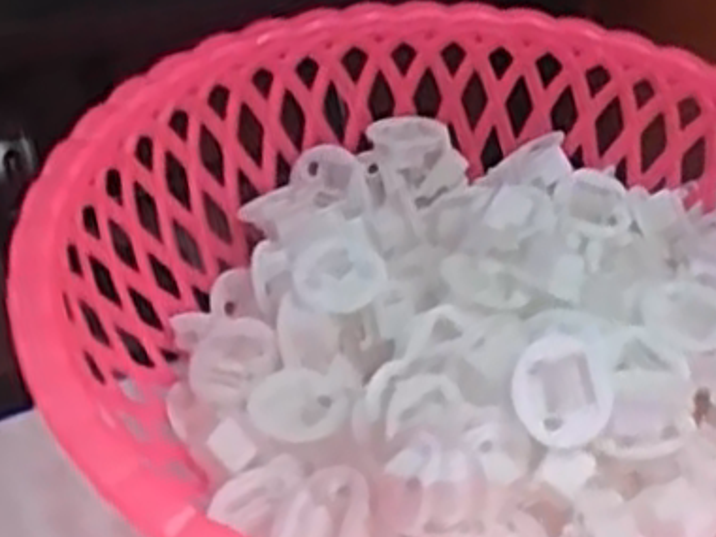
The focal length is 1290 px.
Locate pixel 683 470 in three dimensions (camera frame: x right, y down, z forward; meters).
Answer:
(0.100, 0.062, 0.395)

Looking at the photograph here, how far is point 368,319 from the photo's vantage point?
0.465 metres

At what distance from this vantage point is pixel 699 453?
404 millimetres

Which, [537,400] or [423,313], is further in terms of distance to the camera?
[423,313]

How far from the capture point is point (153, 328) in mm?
473

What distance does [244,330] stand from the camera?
1.496 ft

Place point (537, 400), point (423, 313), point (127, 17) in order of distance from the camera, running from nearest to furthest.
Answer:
point (537, 400), point (423, 313), point (127, 17)

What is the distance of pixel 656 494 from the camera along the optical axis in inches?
15.52

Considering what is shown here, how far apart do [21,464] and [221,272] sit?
0.100m

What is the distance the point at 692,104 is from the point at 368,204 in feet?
0.472

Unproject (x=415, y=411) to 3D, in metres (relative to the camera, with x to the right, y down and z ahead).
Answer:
(0.018, 0.043, 0.396)

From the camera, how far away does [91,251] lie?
1.468 ft

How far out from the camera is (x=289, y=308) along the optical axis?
46.2cm

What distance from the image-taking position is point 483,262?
0.461m

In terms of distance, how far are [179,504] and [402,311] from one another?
145mm

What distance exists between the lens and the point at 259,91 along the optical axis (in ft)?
1.709

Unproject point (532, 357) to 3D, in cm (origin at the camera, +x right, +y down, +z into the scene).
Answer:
(5.2, 2.7, 38.9)

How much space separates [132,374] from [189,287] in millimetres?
48

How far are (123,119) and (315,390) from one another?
0.390ft

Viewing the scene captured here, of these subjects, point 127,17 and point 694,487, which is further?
point 127,17

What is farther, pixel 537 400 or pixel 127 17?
pixel 127 17

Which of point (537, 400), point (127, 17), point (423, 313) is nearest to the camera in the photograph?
point (537, 400)

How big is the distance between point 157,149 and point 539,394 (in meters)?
0.177
